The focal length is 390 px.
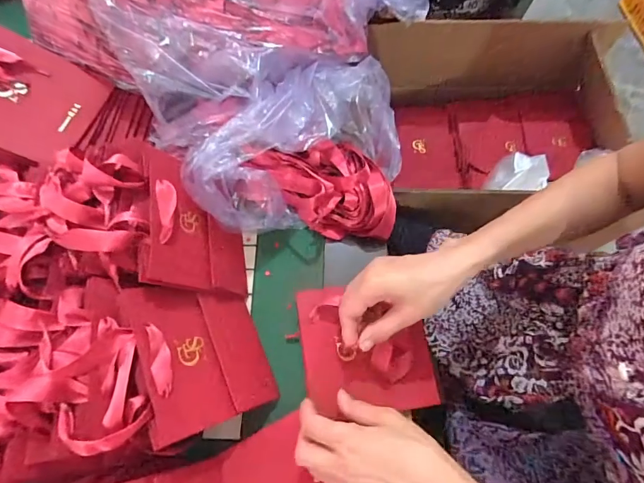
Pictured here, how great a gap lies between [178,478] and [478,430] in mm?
325

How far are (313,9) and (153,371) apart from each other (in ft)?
1.415

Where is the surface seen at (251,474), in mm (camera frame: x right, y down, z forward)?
(-70, 231, 392)

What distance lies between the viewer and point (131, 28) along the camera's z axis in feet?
1.354

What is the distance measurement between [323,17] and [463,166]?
1.531 ft

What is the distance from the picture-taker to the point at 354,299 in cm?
37.3

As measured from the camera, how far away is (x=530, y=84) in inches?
33.97

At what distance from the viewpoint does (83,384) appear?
0.321 meters

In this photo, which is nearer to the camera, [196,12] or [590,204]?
[590,204]

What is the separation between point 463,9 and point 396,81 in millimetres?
226

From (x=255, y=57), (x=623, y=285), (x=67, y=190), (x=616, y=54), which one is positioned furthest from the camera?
(x=616, y=54)

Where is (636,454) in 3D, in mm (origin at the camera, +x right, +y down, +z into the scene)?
(222, 150, 276)

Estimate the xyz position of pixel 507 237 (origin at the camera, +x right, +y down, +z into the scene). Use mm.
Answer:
(178, -4, 377)

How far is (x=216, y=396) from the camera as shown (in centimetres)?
36.6

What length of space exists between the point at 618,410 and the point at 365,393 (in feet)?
0.707

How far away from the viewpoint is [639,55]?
3.584 feet

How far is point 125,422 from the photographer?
12.71 inches

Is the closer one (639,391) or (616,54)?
(639,391)

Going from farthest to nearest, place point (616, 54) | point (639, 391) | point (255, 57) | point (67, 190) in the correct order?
point (616, 54) > point (255, 57) > point (67, 190) > point (639, 391)

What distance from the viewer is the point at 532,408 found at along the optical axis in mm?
412

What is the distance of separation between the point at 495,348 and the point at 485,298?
0.242 ft

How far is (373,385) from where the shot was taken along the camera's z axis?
1.366 ft

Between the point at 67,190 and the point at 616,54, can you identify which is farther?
the point at 616,54
